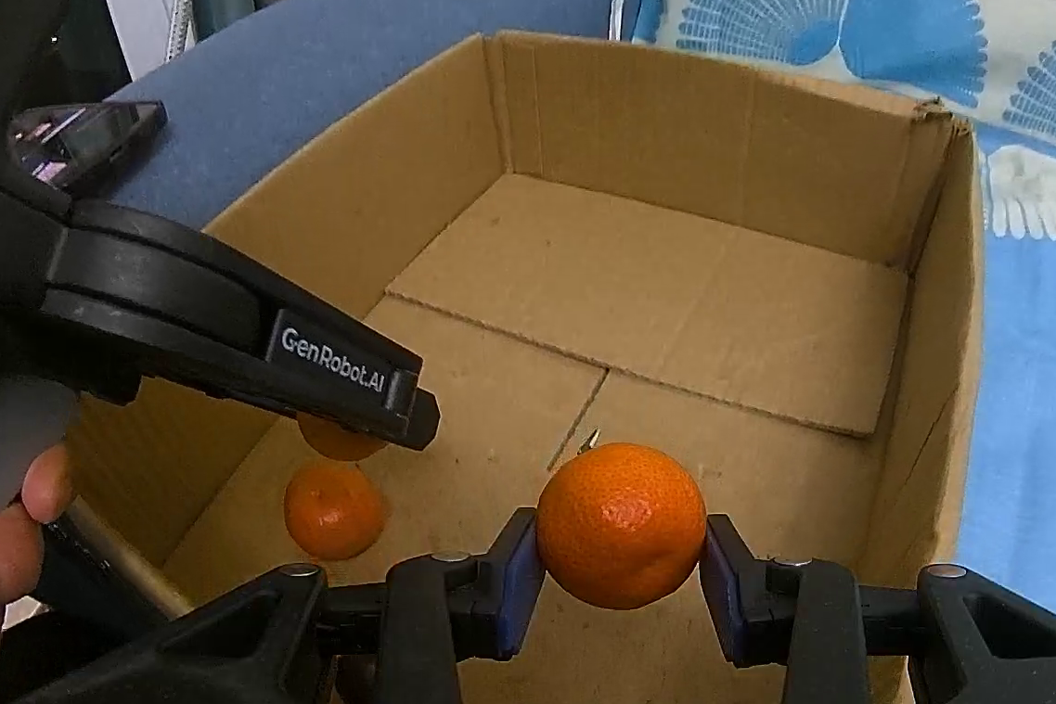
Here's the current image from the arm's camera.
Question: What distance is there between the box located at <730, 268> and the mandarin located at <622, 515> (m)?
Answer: ~0.269 metres.

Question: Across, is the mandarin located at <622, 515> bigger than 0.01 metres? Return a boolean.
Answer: True

